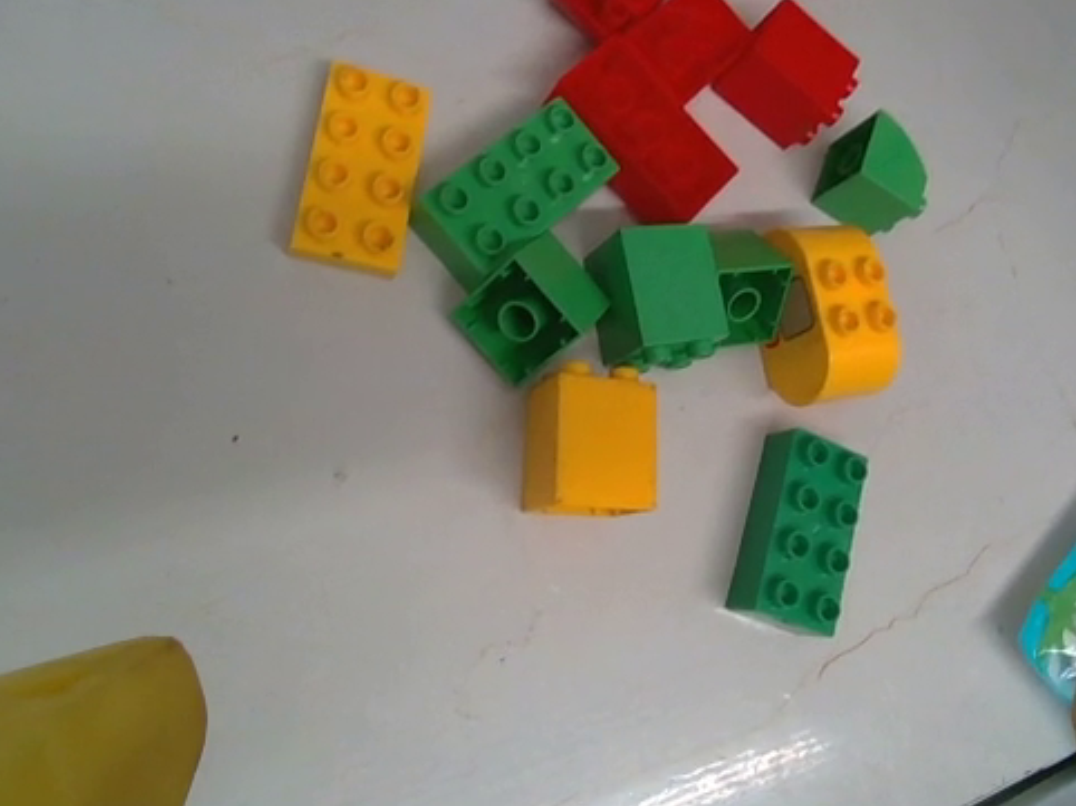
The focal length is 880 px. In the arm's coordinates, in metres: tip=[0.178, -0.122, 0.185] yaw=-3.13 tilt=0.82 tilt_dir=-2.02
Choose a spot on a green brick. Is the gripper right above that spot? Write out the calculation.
Green brick: at (802, 521)
Going straight down, the gripper lands at: (370, 630)
Offset right in the picture ≈ 0.135 m
Offset up in the picture ≈ 0.032 m
Picture right, in the arm's axes = (cos(yaw), sin(yaw)) = (cos(-3.13), sin(-3.13)) = (-1.000, -0.012)
Picture up, in the arm's axes = (-sin(yaw), cos(yaw)) = (0.012, -1.000)
Move = offset right · picture right + offset up · picture up = 0.135 · (-1.000, -0.012) + 0.032 · (0.012, -1.000) = (-0.135, -0.034) m
Target = tip + move = (0.178, -0.122) + (-0.135, -0.034) = (0.043, -0.156) m
Distance to move = √((-0.135)² + (-0.034)²) = 0.139 m
Lined up (within 0.02 m)? 0.139 ≥ 0.02, so no
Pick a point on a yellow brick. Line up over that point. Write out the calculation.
Yellow brick: at (836, 349)
Going straight down, the gripper lands at: (370, 630)
Offset right in the picture ≈ 0.139 m
Offset up in the picture ≈ 0.086 m
Picture right, in the arm's axes = (cos(yaw), sin(yaw)) = (cos(-3.13), sin(-3.13)) = (-1.000, -0.012)
Picture up, in the arm's axes = (-sin(yaw), cos(yaw)) = (0.012, -1.000)
Move = offset right · picture right + offset up · picture up = 0.139 · (-1.000, -0.012) + 0.086 · (0.012, -1.000) = (-0.138, -0.088) m
Target = tip + move = (0.178, -0.122) + (-0.138, -0.088) = (0.040, -0.210) m
Distance to move = √((-0.138)² + (-0.088)²) = 0.164 m
Already lined up (within 0.02 m)? 0.164 ≥ 0.02, so no
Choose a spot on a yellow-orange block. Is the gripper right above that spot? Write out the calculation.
Yellow-orange block: at (592, 432)
Going straight down, the gripper lands at: (370, 630)
Offset right in the picture ≈ 0.055 m
Offset up in the picture ≈ 0.055 m
Picture right, in the arm's axes = (cos(yaw), sin(yaw)) = (cos(-3.13), sin(-3.13)) = (-1.000, -0.012)
Picture up, in the arm's axes = (-sin(yaw), cos(yaw)) = (0.012, -1.000)
Move = offset right · picture right + offset up · picture up = 0.055 · (-1.000, -0.012) + 0.055 · (0.012, -1.000) = (-0.054, -0.056) m
Target = tip + move = (0.178, -0.122) + (-0.054, -0.056) = (0.124, -0.178) m
Distance to move = √((-0.054)² + (-0.056)²) = 0.078 m
Lined up (within 0.02 m)? 0.078 ≥ 0.02, so no
